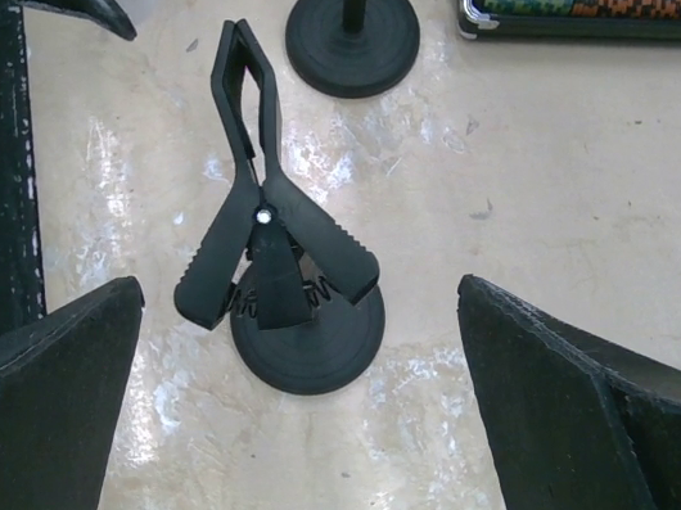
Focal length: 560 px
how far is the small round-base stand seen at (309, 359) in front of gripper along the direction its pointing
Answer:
11.3 cm
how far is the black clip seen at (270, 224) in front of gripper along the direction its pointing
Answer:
1.2 cm
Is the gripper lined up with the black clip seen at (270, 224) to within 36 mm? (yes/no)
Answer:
Yes
